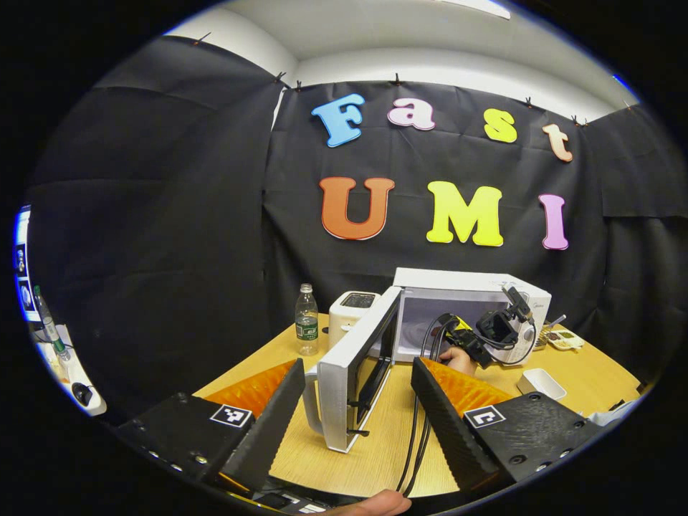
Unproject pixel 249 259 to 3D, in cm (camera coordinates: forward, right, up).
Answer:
(87.7, -38.4, -0.4)

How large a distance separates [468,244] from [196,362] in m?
1.196

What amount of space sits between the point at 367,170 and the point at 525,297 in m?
0.764

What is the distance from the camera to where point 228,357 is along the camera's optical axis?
79.2cm

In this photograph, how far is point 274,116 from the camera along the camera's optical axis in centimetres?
84.9

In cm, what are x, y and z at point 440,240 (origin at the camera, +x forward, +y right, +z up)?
(83.3, 37.3, 7.9)

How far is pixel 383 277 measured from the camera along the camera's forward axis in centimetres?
87.6

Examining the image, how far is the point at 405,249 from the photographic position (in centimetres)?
85.8

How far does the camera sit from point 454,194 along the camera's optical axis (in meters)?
0.810

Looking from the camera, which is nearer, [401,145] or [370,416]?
[370,416]

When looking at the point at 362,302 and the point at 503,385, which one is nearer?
the point at 503,385

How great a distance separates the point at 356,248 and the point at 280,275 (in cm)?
35.0

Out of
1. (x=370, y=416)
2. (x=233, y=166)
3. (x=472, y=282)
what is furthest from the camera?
(x=233, y=166)

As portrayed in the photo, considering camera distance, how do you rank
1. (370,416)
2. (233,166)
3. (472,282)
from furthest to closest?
(233,166), (472,282), (370,416)

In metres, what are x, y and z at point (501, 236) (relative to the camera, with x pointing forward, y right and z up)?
(0.775, 0.640, 0.106)

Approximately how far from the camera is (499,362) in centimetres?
41.9

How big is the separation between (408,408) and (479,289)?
323mm

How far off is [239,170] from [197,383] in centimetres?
97.4

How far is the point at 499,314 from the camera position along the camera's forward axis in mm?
355

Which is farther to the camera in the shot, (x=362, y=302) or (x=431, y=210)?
(x=431, y=210)

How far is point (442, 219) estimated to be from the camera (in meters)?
0.826

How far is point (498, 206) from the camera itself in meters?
0.770

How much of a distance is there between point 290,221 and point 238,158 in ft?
1.226
